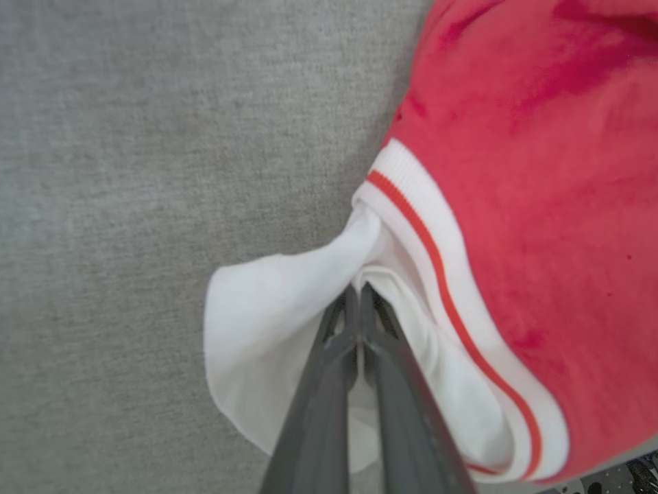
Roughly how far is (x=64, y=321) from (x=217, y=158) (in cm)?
6.7

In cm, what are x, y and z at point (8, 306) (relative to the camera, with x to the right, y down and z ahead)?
(-9.5, 1.8, 10.4)

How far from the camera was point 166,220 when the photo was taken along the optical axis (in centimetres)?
10.3

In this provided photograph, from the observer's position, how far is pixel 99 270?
0.10 metres

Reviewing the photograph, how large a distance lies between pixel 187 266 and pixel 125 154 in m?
0.04

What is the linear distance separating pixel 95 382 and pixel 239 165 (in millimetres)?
81

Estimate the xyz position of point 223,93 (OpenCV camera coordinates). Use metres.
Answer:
(-0.031, -0.045, 0.100)

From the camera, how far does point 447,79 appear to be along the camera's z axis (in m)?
0.10

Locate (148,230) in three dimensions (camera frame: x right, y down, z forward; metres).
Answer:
(-0.053, -0.005, 0.103)

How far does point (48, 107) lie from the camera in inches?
3.89

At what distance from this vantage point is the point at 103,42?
98 millimetres

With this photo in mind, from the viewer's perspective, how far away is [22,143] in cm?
9.9

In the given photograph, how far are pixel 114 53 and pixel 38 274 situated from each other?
68mm

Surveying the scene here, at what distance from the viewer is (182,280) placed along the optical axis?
0.11m

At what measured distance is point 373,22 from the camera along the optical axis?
0.10 metres

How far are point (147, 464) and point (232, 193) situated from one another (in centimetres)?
9.4

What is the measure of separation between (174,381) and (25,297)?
0.05 metres

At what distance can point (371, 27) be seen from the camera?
100 mm
